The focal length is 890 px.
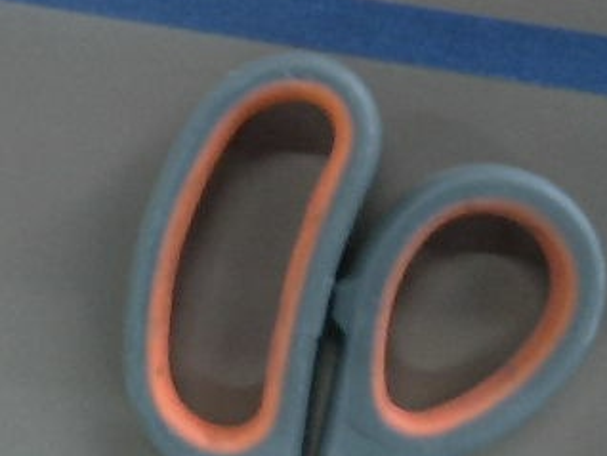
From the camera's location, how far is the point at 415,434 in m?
0.155

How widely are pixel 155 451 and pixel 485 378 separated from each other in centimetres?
6.2

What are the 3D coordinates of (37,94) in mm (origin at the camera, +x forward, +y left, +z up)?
(158, 48, 24)

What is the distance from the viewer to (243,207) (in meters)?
0.160

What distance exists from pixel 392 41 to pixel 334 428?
0.225 feet

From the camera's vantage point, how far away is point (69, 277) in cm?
15.9

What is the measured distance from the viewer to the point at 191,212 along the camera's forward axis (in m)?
0.158

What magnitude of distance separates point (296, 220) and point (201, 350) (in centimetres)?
2.9

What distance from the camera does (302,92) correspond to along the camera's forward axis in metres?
0.157

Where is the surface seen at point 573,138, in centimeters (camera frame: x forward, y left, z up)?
(16.2, -4.7, 1.5)

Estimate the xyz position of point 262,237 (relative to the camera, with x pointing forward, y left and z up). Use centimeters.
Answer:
(16.0, 0.7, -0.2)

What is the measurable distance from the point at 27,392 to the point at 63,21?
0.067m

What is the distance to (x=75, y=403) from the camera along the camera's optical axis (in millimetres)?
160

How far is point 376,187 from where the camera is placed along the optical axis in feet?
0.528

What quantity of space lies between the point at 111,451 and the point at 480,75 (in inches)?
3.74

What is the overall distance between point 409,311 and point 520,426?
2.9 centimetres

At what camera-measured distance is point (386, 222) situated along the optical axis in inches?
6.14

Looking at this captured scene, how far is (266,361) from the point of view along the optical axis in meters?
0.160
